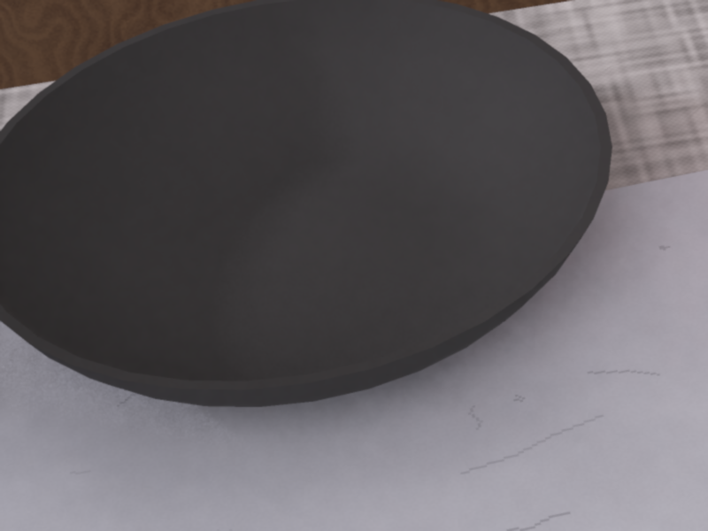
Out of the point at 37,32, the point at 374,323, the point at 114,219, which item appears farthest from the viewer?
the point at 37,32

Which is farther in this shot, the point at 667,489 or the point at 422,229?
the point at 422,229

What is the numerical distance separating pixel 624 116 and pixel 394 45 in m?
0.07

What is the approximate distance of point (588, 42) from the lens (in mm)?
639

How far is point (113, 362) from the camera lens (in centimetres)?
52.8

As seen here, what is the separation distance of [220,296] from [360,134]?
0.244 ft

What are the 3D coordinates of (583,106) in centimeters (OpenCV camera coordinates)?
(6.1, -4.2, 55.3)

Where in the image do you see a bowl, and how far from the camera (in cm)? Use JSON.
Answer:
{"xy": [294, 197], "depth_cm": 58.9}

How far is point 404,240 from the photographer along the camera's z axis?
0.57 metres

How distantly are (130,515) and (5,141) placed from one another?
0.412 ft

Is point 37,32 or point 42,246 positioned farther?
point 37,32

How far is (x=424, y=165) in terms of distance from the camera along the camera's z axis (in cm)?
59.0

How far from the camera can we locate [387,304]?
54.7 centimetres

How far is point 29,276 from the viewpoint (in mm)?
551

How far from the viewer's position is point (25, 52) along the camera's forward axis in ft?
3.25

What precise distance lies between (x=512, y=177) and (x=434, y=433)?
90mm

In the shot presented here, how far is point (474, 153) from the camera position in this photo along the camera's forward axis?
22.96 inches

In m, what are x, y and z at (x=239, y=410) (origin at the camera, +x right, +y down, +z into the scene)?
(-0.029, 0.037, 0.528)
